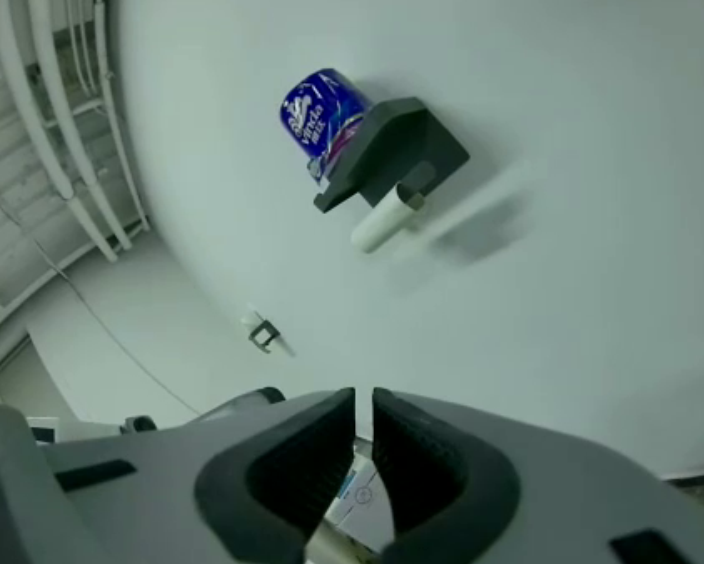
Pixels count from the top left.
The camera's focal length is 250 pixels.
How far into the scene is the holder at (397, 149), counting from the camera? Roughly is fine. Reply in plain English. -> Depth: 304 mm.
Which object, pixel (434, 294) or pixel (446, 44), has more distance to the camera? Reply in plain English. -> I think pixel (434, 294).
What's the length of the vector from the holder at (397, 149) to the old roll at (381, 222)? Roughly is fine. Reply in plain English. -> It's about 114 mm.
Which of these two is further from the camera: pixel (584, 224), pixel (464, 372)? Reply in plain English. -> That would be pixel (464, 372).
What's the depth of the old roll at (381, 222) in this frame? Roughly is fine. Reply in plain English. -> It's about 280 mm away.
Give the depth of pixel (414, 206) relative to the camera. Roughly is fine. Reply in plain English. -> About 248 mm.
